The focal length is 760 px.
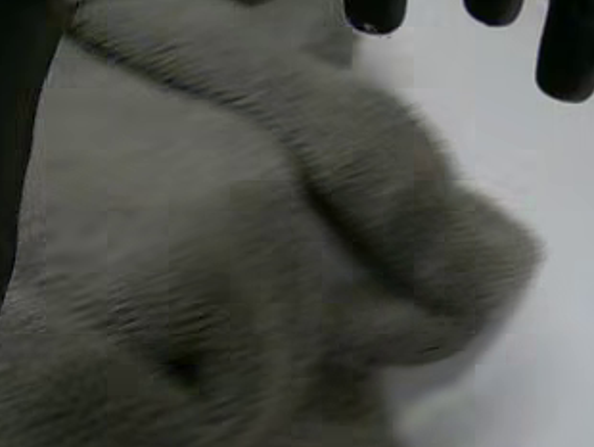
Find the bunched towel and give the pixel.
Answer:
(182, 399)

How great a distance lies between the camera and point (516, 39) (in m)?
0.566

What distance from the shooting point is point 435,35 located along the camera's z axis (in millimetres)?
528

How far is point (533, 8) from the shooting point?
2.064 ft

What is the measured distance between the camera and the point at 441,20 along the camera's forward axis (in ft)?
1.793
